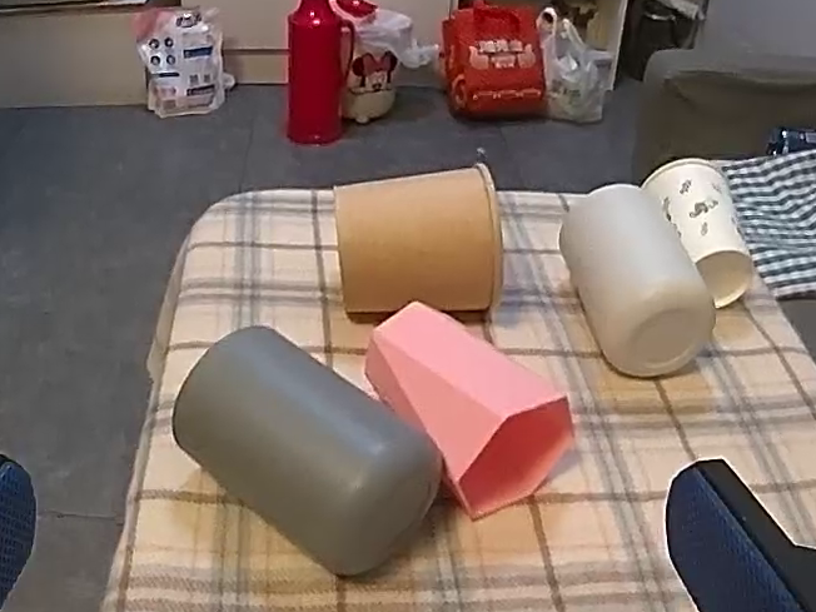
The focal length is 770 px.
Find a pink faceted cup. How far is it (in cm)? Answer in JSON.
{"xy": [472, 409], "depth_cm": 31.8}
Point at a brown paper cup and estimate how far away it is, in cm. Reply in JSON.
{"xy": [418, 243], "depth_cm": 41.1}
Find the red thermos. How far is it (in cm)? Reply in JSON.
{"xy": [316, 65], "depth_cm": 164.9}
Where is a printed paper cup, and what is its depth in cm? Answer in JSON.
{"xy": [700, 228], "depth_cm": 44.8}
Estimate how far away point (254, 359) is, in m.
0.322
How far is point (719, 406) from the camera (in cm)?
39.3
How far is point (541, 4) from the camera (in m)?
1.935
